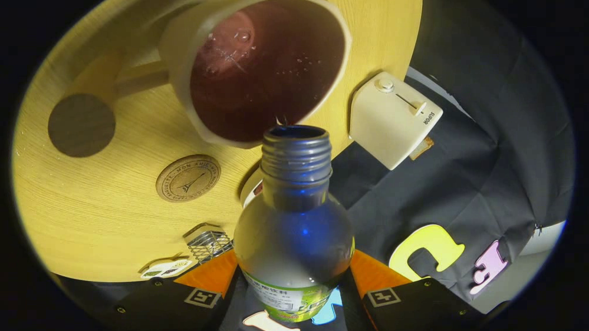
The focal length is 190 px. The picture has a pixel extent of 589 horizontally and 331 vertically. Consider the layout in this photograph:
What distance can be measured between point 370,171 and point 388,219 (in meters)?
0.21

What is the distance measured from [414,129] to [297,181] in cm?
32.6

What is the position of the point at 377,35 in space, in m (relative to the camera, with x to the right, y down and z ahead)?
(0.154, -0.281, 0.255)

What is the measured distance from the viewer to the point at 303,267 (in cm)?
7.6

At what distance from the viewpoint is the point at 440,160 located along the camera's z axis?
0.63 meters

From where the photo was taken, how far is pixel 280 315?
109 millimetres

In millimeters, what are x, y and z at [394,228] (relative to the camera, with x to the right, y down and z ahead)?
(364, 259, 600)

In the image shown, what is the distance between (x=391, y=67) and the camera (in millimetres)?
387

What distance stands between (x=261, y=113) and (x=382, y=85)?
1.007ft

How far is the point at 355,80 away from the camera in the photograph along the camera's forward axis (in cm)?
34.5

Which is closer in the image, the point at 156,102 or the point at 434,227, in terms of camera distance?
the point at 156,102

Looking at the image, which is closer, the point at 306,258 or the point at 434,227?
the point at 306,258

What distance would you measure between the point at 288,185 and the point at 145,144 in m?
0.19

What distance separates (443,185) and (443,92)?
0.54m

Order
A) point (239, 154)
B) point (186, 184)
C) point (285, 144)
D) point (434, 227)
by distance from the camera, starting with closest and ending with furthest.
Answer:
point (285, 144) → point (186, 184) → point (239, 154) → point (434, 227)

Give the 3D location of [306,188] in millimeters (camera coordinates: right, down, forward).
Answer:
(5, 10, 75)

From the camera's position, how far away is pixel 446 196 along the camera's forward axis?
0.59m

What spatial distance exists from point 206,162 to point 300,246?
0.745ft

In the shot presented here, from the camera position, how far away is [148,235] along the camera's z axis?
0.877 ft

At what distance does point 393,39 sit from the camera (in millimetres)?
287

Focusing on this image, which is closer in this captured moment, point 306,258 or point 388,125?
point 306,258

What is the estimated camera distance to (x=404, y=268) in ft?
1.76

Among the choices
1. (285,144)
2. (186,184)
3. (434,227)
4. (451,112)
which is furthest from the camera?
(451,112)
